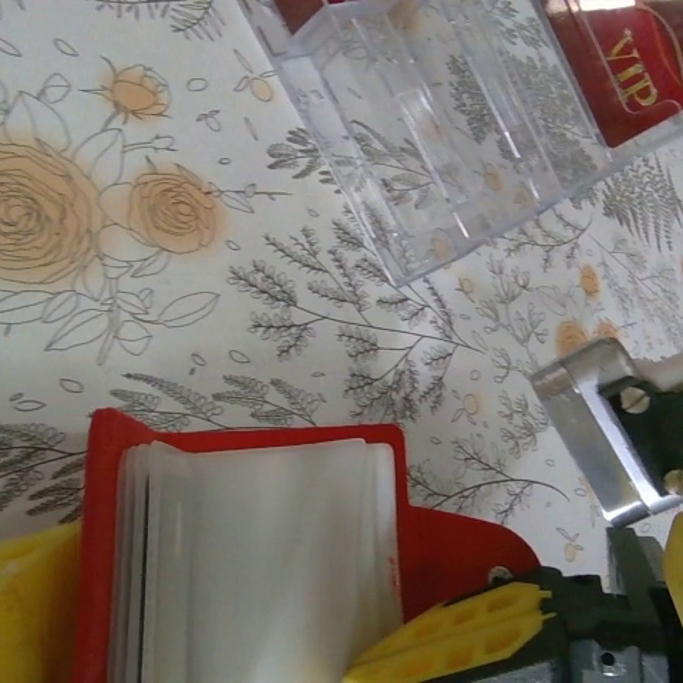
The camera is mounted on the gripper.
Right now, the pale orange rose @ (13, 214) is 0.13 metres from the gripper tips.
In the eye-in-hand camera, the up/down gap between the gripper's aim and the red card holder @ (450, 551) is 0.07 metres down.
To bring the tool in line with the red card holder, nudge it right.
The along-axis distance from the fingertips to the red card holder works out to 0.07 metres.
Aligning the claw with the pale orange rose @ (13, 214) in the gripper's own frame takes 0.10 metres left and 0.04 metres up.
